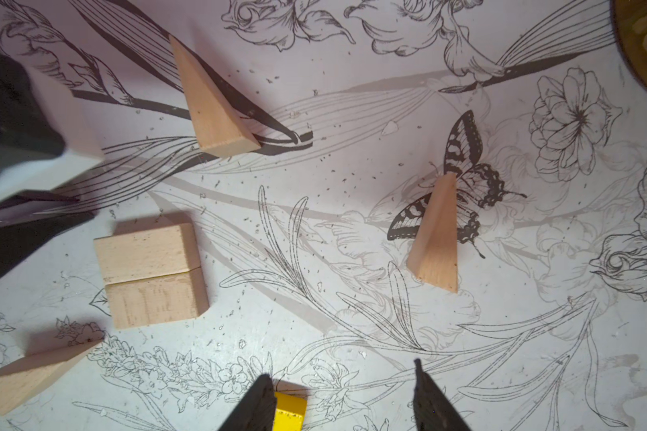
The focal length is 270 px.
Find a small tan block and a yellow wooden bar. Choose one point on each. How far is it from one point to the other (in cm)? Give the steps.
Small tan block: at (165, 298), depth: about 17.8 cm
Yellow wooden bar: at (291, 407), depth: about 18.9 cm
Difference in the image plane: about 10.9 cm
Depth difference = 18.9 - 17.8 = 1.1 cm
Straight-line distance = sqrt(difference in the image plane^2 + depth difference^2) = sqrt(10.9^2 + 1.1^2) = 11.0 cm
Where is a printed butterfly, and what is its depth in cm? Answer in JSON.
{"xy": [481, 191], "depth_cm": 18.0}
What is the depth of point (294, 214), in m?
0.18
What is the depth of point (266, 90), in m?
0.18
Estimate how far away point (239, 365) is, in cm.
19.8
